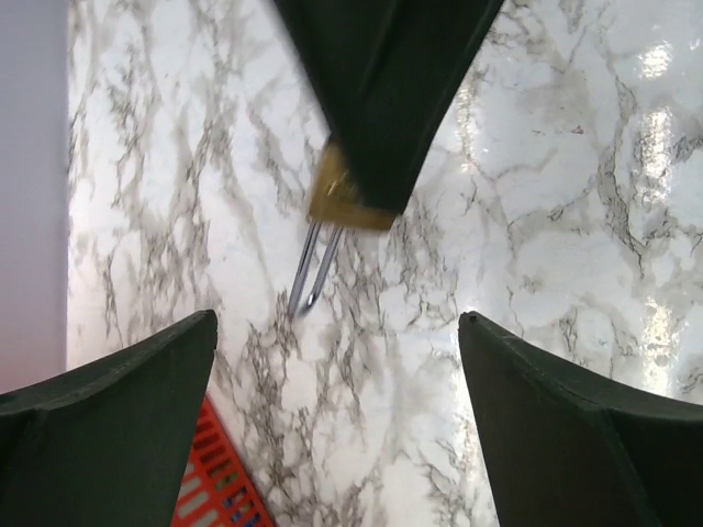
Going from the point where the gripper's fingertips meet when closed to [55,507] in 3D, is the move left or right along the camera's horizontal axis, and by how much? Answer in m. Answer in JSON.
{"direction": "left", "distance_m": 0.044}

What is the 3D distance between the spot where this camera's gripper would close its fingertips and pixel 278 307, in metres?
0.307

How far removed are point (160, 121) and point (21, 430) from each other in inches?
20.09

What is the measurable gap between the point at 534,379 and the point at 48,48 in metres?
0.692

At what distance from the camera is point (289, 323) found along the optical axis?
0.443m

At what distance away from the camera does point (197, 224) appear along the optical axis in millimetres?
483

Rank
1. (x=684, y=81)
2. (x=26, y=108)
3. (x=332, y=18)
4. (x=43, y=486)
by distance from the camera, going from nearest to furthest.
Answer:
1. (x=43, y=486)
2. (x=332, y=18)
3. (x=684, y=81)
4. (x=26, y=108)

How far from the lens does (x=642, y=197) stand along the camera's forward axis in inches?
12.99

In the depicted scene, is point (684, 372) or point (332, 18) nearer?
point (332, 18)

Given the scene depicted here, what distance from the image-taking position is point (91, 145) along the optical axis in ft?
1.777

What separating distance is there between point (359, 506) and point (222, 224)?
32.3cm

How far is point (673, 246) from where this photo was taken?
0.323m

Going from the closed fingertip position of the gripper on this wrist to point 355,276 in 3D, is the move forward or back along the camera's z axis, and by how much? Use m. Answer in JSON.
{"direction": "forward", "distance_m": 0.267}

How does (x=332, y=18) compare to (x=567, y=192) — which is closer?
(x=332, y=18)

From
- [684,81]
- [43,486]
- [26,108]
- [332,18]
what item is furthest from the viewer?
[26,108]

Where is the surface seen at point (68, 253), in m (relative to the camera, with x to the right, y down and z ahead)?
(-0.376, -0.021, 0.560)

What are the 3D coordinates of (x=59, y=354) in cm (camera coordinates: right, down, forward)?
(-39.1, 11.3, 56.4)

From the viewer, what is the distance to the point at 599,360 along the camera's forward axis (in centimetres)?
34.3

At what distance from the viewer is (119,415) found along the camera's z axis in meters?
0.090

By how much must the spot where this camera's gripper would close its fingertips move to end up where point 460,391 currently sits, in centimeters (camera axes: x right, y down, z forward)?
(10.1, 9.0, 23.3)

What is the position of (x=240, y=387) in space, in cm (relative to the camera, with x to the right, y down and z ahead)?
(-12.4, 12.8, 46.6)

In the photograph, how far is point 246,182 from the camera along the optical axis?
45.9cm

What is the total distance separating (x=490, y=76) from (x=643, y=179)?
149mm

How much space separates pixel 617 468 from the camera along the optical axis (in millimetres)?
60

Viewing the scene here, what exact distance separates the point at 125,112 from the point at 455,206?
416mm

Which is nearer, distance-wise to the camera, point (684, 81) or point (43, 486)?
point (43, 486)

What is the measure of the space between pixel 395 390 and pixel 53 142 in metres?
0.531
